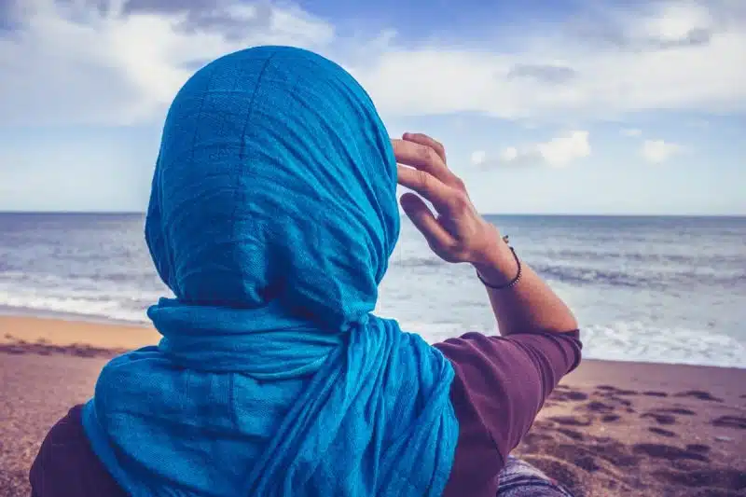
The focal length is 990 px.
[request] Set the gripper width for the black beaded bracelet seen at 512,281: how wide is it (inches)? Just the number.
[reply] 2.1
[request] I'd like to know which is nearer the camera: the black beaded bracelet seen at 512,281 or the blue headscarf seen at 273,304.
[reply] blue headscarf
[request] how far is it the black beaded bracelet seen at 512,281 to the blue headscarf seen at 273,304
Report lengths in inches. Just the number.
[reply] 15.1
